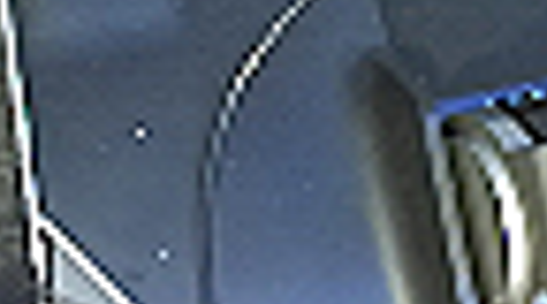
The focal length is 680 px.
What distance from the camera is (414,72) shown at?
0.466 meters

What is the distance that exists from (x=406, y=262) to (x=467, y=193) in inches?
2.24

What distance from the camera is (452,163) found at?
0.388 meters

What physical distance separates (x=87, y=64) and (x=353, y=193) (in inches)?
6.91

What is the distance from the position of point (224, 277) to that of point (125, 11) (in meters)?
0.171

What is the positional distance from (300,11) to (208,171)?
4.71 inches

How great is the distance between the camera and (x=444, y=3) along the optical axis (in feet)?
1.598

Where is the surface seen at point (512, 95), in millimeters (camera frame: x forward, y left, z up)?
(473, -173, 41)

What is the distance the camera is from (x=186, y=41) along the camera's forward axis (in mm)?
427

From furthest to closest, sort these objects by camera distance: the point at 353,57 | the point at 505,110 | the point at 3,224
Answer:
the point at 3,224 → the point at 353,57 → the point at 505,110

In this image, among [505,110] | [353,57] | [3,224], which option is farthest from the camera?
[3,224]

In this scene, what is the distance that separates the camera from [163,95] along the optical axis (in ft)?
1.372

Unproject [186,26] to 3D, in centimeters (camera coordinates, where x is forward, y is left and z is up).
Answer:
(42.9, 5.2, 7.7)

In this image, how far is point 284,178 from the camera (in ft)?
1.365

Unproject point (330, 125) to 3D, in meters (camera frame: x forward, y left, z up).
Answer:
(0.426, -0.037, 0.017)

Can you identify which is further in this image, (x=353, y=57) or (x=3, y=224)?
(x=3, y=224)

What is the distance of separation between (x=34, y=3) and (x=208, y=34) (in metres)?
0.102

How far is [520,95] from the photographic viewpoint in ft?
1.556

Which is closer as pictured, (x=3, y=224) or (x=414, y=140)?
(x=414, y=140)

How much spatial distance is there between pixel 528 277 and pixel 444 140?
9.2cm

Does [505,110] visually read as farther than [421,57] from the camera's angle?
No

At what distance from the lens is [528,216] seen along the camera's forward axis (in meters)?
0.336

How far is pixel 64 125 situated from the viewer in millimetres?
409
